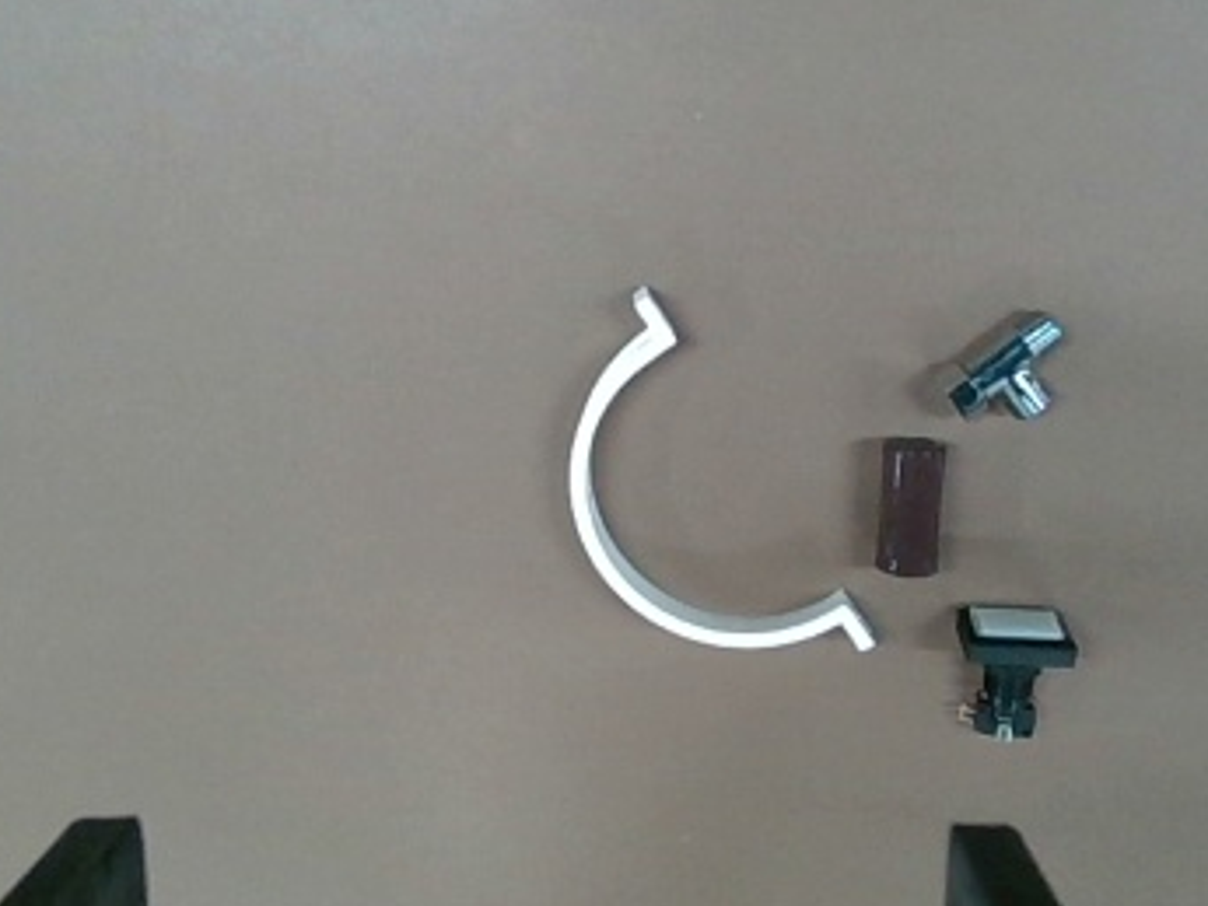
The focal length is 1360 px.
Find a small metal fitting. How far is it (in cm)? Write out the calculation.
Position in the image: (1006, 358)
Edge pixels: (1006, 320), (1006, 411)
Span in pixels = 411 - 320 = 91 px
Physical span: about 4.3 cm
Distance = focal length * physical span / span in pixels = 1360 * 4.3 / 91 = 64.3 cm
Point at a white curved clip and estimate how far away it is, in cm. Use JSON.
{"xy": [824, 617], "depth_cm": 63.7}
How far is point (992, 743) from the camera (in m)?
0.67
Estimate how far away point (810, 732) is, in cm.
67.1
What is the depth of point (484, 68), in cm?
61.8
